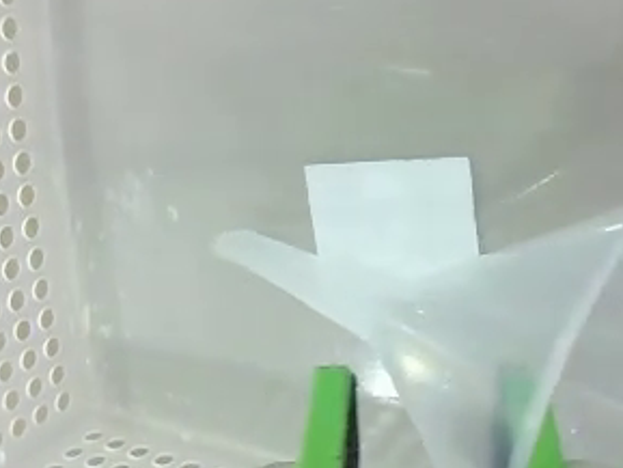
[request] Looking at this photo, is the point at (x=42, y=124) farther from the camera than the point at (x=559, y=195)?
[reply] Yes.
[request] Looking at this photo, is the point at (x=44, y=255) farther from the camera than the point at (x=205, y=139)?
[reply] Yes.
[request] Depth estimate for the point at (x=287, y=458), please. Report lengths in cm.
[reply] 27.2 centimetres.
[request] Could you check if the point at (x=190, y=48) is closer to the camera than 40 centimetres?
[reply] Yes.
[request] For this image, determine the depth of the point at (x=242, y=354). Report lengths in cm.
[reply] 26.6 centimetres.
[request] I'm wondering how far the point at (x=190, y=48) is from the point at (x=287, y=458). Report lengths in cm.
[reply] 14.4 centimetres.
